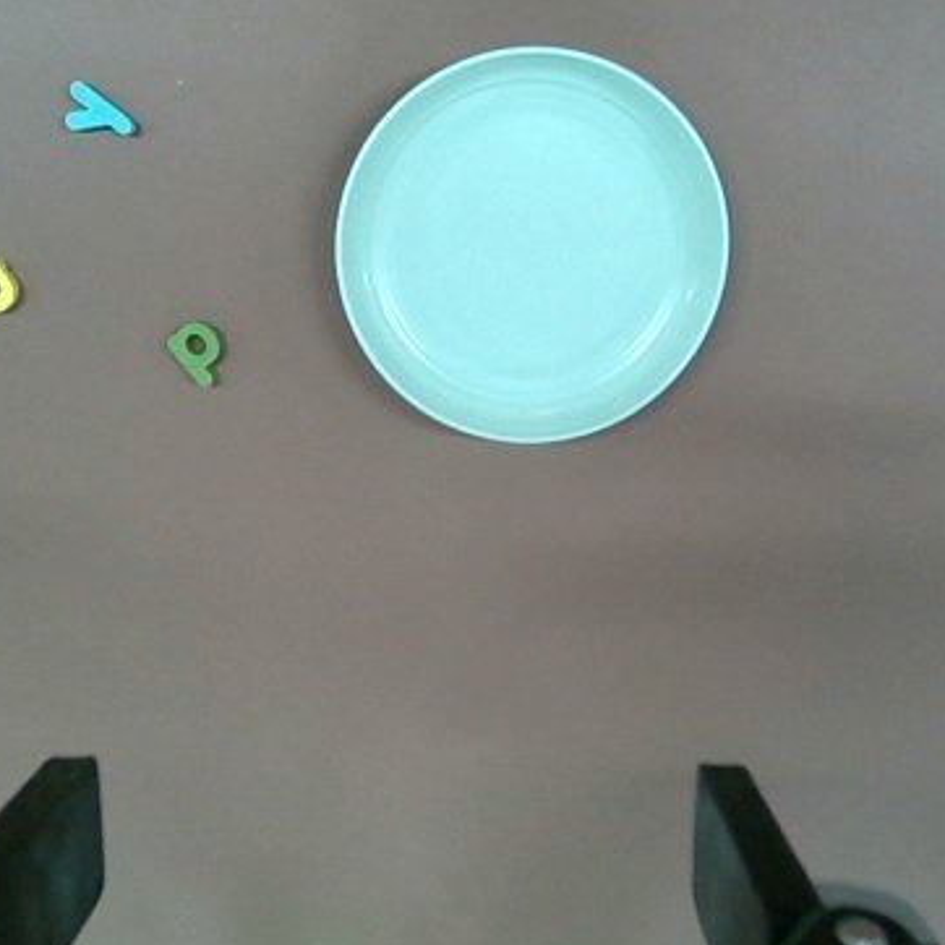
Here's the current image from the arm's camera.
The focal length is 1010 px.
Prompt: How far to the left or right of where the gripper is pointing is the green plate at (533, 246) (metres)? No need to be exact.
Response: 0.05 m right

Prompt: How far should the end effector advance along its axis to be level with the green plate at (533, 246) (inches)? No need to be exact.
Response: around 15 in

